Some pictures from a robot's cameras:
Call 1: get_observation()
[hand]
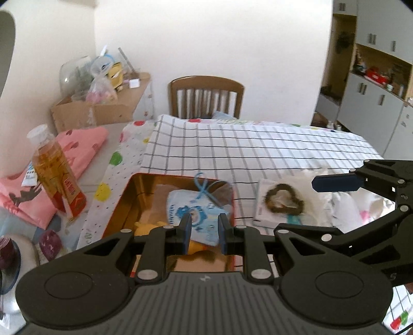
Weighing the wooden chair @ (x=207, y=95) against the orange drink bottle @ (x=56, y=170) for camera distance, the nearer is the orange drink bottle.
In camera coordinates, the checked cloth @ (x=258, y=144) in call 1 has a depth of 56.1 cm.
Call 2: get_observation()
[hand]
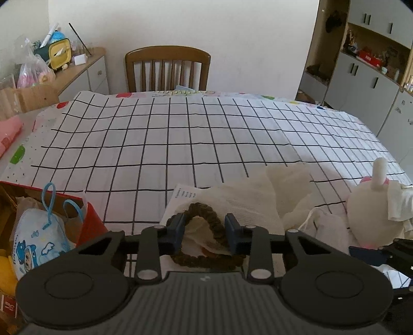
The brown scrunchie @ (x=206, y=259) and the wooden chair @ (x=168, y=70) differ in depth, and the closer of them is the brown scrunchie.
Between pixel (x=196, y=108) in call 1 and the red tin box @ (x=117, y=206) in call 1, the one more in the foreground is the red tin box @ (x=117, y=206) in call 1.
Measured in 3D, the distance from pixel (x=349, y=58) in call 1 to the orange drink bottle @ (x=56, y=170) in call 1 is 356.0 cm.
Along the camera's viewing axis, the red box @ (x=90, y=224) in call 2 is 14.6 cm out.
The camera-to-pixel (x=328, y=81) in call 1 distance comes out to 257.2 cm.
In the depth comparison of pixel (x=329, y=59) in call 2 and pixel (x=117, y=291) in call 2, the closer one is pixel (x=117, y=291) in call 2.
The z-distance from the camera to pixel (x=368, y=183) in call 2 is 19.6 cm.
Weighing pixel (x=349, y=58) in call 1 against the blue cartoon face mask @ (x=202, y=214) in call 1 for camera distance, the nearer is the blue cartoon face mask @ (x=202, y=214) in call 1.
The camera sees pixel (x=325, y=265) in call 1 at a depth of 5.6 cm.
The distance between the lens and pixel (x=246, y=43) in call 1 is 104.3 cm.
